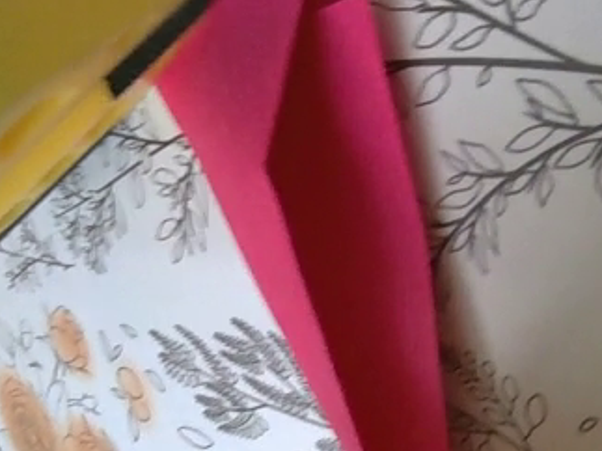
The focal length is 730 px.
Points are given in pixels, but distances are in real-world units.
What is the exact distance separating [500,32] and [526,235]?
0.023 meters

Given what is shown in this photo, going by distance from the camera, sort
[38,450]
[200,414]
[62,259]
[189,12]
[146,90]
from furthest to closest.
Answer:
1. [38,450]
2. [62,259]
3. [200,414]
4. [146,90]
5. [189,12]

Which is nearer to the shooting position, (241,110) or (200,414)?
(241,110)

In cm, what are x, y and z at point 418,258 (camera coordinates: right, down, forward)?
(1.5, 0.4, 9.3)

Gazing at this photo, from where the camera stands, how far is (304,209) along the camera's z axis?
0.335 feet

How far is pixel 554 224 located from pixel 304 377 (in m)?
0.054

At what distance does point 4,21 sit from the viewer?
6.5 cm

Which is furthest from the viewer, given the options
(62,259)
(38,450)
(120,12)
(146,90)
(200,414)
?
(38,450)

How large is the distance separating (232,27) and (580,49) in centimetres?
4.9

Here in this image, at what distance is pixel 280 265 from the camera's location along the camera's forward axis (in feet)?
0.359

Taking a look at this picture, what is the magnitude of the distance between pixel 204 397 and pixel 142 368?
2.1cm

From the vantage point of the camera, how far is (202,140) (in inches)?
4.53

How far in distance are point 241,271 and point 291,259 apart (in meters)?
0.019

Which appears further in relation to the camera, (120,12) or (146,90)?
(146,90)

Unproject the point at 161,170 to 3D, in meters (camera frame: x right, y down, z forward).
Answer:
(-0.025, -0.010, 0.132)

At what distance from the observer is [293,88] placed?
0.098 meters

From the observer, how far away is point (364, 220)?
0.097 meters

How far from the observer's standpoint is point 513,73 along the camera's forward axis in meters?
0.079

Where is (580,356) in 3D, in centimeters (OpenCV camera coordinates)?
(3.2, 1.5, 8.2)

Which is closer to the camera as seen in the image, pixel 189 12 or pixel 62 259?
pixel 189 12

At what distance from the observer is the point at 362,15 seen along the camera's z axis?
89 mm

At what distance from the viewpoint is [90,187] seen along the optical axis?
0.151 metres
